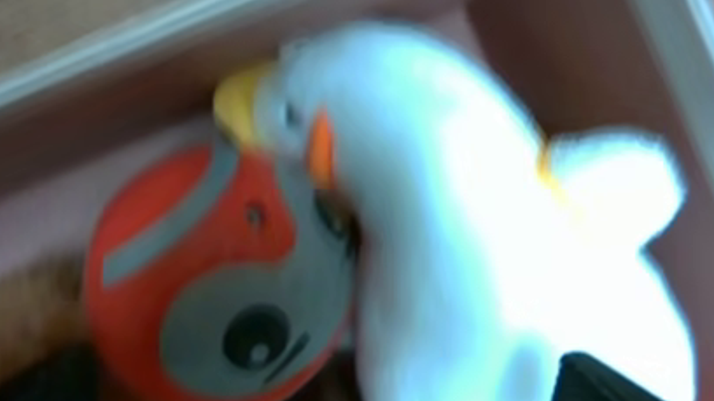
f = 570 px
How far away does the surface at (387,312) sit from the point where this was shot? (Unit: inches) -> Approximately 4.9 in.
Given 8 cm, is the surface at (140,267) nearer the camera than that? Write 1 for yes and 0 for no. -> 0
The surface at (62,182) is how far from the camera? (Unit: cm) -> 17.1 cm or so.
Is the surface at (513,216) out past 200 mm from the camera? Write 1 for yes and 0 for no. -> 0
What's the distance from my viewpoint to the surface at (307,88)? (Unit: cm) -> Approximately 13.2 cm.
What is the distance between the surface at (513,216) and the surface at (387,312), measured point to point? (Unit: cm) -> 3.4 cm or so.
